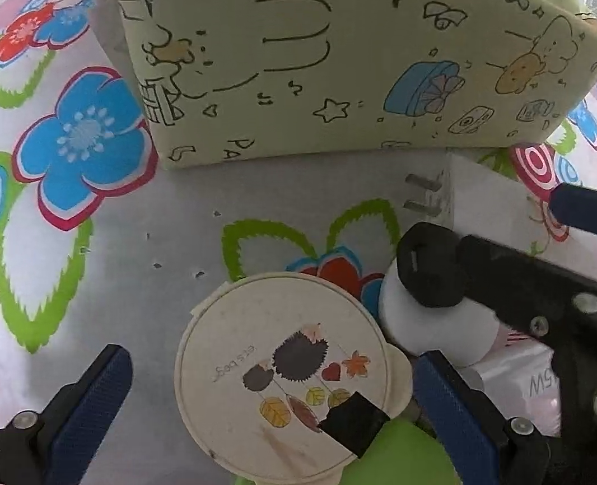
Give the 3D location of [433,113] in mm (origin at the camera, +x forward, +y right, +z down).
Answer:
(124, 55, -51)

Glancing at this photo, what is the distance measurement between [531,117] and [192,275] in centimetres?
17.1

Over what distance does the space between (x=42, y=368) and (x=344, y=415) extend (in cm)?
11.8

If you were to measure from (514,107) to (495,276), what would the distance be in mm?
90

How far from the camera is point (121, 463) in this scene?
0.098 meters

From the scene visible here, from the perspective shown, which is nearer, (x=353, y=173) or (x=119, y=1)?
(x=119, y=1)

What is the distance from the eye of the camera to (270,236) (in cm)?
13.5

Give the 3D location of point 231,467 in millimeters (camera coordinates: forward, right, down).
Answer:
(90, -20, 71)

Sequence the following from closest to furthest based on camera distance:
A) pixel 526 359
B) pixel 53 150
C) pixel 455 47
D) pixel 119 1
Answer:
pixel 119 1, pixel 455 47, pixel 526 359, pixel 53 150

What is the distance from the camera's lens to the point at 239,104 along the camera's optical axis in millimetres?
103

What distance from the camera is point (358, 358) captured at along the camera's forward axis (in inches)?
4.39

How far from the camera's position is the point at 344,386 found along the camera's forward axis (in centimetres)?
10.6

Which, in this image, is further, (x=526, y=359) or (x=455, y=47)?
(x=526, y=359)

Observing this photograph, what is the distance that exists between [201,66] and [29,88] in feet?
0.492

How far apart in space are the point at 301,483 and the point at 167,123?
12.7 centimetres

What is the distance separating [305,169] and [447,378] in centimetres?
10.0

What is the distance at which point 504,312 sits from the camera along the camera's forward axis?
0.253 feet

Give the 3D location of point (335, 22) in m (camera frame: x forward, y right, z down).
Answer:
(0.077, 0.011, -0.058)

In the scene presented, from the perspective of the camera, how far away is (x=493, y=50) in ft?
0.293

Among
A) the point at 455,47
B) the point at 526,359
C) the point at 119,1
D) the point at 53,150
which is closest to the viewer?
the point at 119,1

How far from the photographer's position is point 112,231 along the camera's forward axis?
126 mm

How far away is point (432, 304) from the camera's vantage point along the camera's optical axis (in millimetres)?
111

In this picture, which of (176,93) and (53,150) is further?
(53,150)
